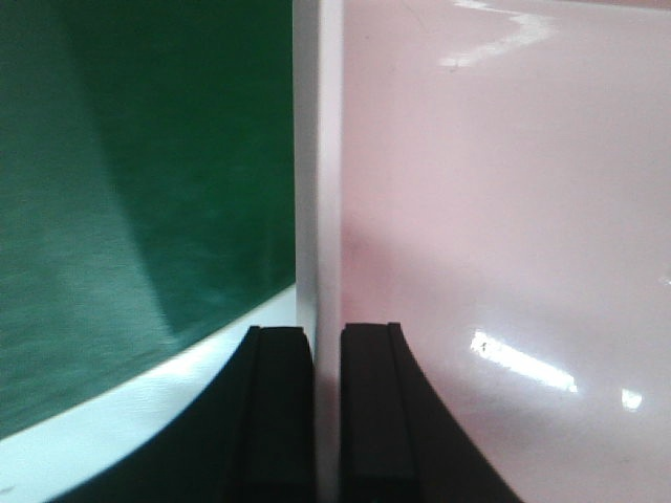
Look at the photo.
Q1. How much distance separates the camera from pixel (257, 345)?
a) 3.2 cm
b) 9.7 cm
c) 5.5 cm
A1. b)

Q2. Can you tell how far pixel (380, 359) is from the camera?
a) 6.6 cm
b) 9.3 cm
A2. b)

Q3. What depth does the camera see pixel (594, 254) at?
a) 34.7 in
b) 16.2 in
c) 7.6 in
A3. c)

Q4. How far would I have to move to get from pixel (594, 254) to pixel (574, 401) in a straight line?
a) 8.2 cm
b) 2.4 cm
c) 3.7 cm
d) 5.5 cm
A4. d)

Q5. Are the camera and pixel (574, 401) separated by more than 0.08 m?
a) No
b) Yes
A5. b)

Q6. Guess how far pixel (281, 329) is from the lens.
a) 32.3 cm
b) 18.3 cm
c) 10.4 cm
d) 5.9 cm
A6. c)

